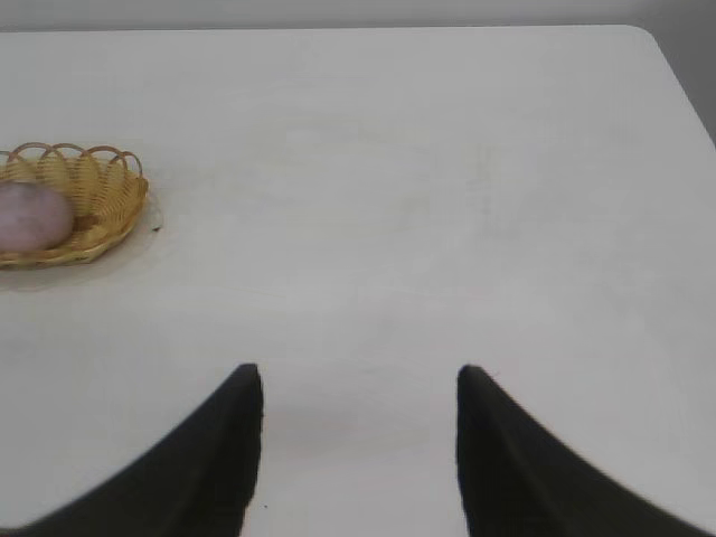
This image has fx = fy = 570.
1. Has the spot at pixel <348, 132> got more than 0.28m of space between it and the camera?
Yes.
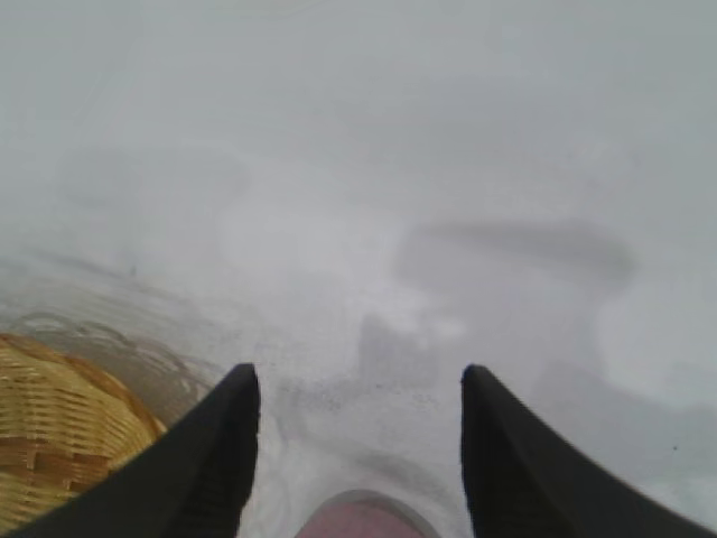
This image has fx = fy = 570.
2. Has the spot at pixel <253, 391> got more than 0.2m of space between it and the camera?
No.
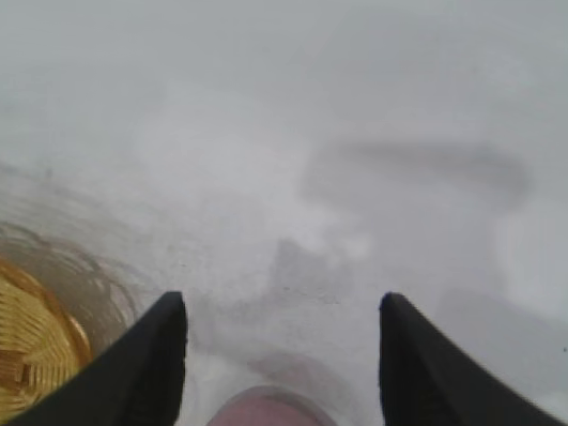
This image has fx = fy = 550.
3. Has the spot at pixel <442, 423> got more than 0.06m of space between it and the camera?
Yes.
